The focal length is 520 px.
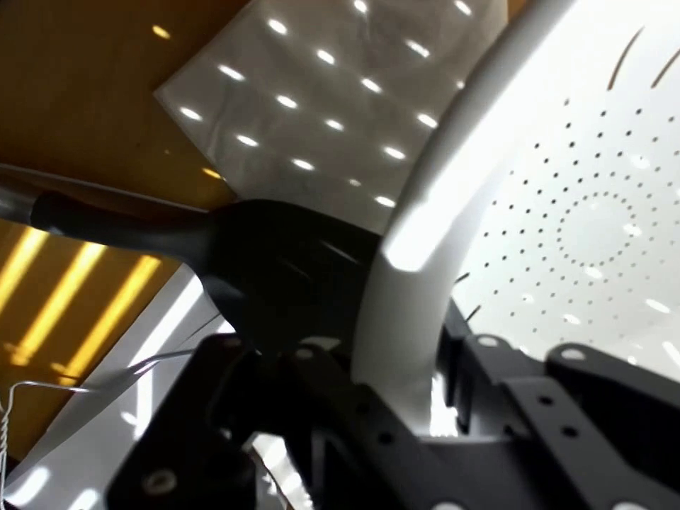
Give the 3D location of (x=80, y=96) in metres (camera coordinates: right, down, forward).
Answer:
(-0.125, -0.076, 0.246)

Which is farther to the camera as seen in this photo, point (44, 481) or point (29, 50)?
point (44, 481)

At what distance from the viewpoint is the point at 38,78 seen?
243 mm

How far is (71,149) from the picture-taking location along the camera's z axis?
25.5 cm

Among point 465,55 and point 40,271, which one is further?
point 40,271

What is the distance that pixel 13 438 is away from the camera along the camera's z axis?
316 millimetres

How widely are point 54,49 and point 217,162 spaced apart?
0.089m

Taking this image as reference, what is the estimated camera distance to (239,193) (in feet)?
0.865

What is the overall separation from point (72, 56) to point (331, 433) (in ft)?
0.756

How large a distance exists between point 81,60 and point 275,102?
3.64 inches

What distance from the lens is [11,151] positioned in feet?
0.835

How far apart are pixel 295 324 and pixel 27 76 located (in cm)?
17.3

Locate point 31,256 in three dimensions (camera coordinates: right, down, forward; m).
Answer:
(-0.166, 0.001, 0.275)

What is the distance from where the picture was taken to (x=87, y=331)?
292 millimetres

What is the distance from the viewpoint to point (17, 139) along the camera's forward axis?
253mm

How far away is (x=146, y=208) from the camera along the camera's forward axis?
10.39 inches

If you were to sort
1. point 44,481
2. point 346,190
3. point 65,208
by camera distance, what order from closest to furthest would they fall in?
1. point 65,208
2. point 346,190
3. point 44,481

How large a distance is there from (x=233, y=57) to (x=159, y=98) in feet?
0.135

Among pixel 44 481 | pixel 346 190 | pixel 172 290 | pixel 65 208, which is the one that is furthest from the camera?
pixel 44 481

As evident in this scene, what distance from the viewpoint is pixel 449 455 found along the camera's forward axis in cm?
8.8

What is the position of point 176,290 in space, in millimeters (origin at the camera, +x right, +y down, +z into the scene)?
(-90, 19, 283)

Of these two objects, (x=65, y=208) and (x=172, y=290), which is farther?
(x=172, y=290)

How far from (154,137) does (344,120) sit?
0.094 metres
